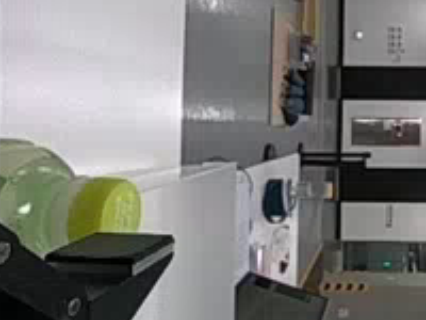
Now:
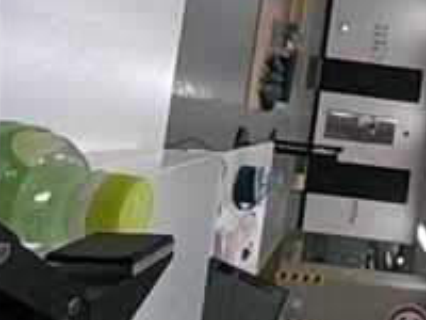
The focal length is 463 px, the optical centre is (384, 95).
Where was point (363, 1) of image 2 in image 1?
[373, 5]
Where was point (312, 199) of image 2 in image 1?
[346, 208]
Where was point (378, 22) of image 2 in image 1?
[391, 25]
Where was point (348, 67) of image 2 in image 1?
[366, 73]
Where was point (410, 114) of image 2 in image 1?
out of view
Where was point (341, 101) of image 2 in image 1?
[364, 107]
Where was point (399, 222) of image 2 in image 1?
out of view
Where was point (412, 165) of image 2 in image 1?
out of view
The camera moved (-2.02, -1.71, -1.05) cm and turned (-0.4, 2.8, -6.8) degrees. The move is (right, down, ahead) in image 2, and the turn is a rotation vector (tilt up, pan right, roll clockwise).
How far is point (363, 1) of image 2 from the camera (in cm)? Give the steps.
Match in image 1: (373, 5)
Lens distortion: small
Without the rotation = (373, 5) rotated by (0.4, -2.8, 6.8) degrees = (361, -1)
Shift in x = 361 - 363 = -2 px, too small to triangulate
Estimated depth ≈ 790.3 cm
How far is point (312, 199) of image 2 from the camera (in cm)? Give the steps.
Match in image 1: (346, 208)
Lens distortion: small
Without the rotation = (346, 208) rotated by (0.4, -2.8, 6.8) degrees = (310, 199)
Shift in x = 310 - 312 = -2 px, too small to triangulate
Estimated depth ≈ 763.9 cm
